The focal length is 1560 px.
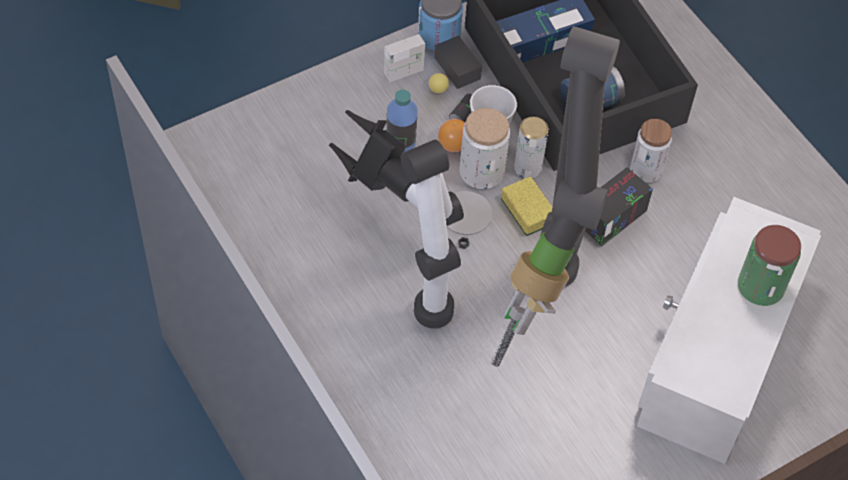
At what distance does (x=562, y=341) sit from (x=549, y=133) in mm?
419

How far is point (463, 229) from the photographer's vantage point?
2944mm

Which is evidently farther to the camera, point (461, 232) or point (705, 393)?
point (461, 232)

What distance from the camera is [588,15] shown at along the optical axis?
315.8 centimetres

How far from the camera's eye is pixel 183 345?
3431 millimetres

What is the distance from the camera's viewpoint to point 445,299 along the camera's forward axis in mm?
2788

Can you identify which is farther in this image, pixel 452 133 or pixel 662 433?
pixel 452 133

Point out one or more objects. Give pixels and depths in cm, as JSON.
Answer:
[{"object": "sponge", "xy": [526, 205], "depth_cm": 294.1}, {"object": "box", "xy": [545, 27], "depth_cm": 313.5}]

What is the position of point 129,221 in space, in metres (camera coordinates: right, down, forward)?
(-0.722, -0.045, 3.832)

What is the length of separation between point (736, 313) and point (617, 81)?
1.984 ft

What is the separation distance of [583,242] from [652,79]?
42.6 cm

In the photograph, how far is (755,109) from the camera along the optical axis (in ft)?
10.286

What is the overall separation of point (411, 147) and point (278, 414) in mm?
599

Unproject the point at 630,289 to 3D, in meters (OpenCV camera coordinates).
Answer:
(0.381, 0.091, 2.889)

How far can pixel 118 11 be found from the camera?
4.205 metres

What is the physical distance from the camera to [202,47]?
163.23 inches

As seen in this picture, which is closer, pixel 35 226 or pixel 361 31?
pixel 35 226

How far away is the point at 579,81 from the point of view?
2.261 metres
